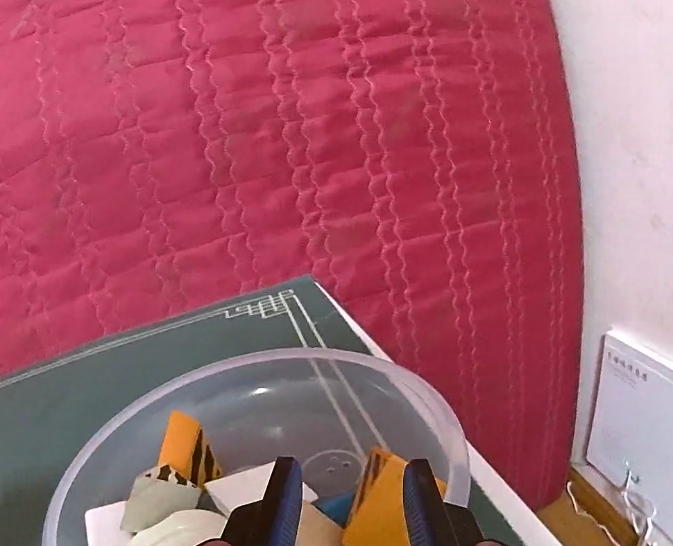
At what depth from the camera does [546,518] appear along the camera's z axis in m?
0.815

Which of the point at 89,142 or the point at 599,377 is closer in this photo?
the point at 89,142

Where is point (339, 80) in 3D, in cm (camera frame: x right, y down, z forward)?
(0.2, -25.8, 52.8)

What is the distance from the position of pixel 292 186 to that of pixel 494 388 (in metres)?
0.475

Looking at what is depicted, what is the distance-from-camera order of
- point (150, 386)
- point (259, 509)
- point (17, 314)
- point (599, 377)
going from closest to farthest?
point (259, 509) < point (150, 386) < point (17, 314) < point (599, 377)

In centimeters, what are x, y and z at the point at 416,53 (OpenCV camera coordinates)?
(10.7, -31.6, 54.3)

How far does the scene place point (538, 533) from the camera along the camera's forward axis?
15.1 cm

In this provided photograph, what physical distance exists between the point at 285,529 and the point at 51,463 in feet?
0.971

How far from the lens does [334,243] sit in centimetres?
57.4

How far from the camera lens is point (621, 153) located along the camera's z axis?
0.577 m

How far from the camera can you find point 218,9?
1.539 ft

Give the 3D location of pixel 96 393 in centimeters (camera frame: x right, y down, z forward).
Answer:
(-23.7, 10.7, 36.1)

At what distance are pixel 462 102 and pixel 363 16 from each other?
0.187 metres

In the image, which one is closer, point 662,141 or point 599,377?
point 662,141

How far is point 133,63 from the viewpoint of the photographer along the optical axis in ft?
1.491

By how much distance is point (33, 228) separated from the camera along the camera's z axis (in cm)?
46.0

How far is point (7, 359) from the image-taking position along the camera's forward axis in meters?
0.468

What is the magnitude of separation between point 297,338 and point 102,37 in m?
0.465

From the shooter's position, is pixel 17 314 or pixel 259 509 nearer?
pixel 259 509

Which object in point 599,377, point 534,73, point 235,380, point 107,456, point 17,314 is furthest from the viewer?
point 599,377

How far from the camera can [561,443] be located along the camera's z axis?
0.802 meters

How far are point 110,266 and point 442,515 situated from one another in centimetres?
53.0

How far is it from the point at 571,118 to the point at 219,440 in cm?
73.0
